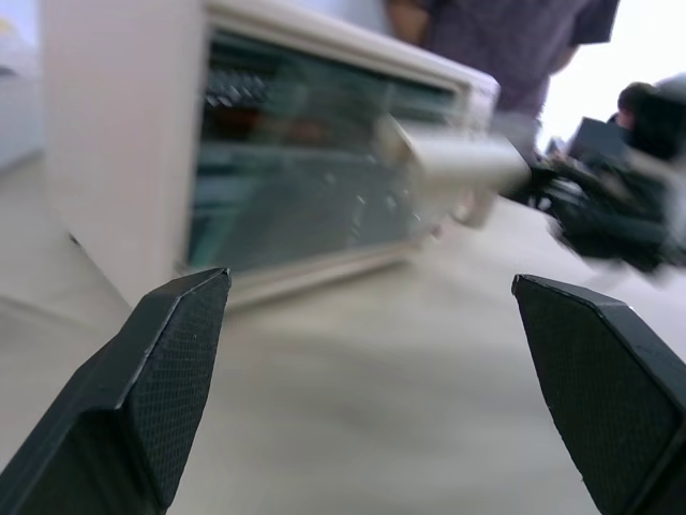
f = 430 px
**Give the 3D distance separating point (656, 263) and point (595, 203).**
0.048m.

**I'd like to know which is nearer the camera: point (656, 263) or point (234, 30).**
Point (234, 30).

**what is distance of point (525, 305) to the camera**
0.098m.

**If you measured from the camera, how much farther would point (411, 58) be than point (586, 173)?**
0.055m.

